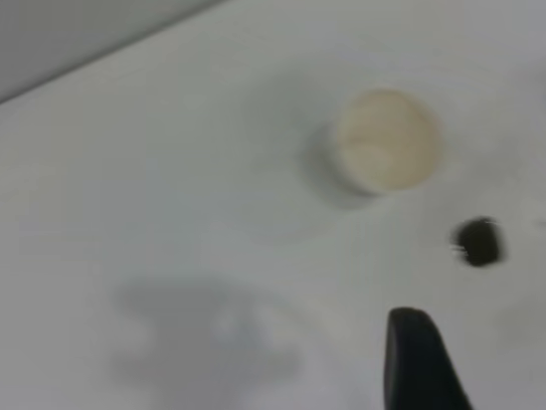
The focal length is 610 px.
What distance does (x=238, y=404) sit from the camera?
1.844ft

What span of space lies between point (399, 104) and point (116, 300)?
327 millimetres

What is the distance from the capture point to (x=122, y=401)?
0.56 m

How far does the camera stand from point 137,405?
558 millimetres

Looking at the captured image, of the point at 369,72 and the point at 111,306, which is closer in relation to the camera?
the point at 111,306

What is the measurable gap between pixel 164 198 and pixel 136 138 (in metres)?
0.07

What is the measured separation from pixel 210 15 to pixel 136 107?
12.1 centimetres

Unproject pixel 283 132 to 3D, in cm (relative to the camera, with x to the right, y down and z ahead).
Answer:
(1.1, -7.2, 60.5)

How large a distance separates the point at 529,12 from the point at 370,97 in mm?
204

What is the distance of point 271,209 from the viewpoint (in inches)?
23.33

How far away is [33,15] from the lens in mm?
517

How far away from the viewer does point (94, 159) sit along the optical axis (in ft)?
1.94

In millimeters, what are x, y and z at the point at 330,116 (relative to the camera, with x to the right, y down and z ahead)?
(58, -88, 610)

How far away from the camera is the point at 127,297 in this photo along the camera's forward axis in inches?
22.56

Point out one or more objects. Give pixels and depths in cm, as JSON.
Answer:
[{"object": "stain", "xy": [476, 242], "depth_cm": 59.6}]

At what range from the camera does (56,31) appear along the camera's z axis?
55.1 centimetres
